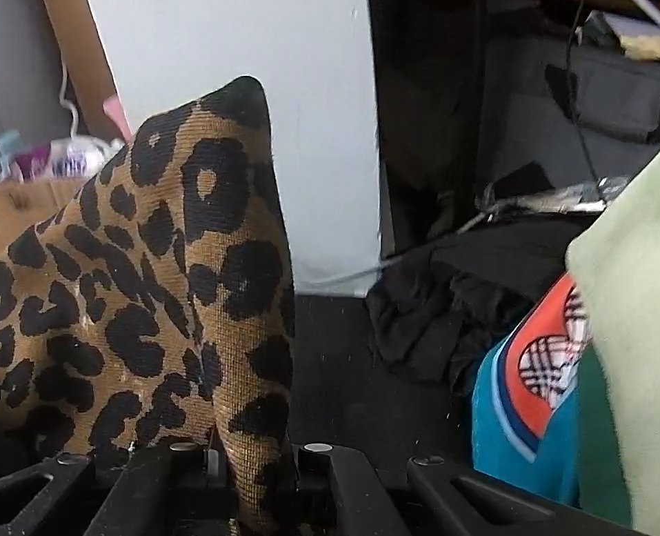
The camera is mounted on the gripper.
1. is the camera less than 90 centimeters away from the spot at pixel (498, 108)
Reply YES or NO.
YES
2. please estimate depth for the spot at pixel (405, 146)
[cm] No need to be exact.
72
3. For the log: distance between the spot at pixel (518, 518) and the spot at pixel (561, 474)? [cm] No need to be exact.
20
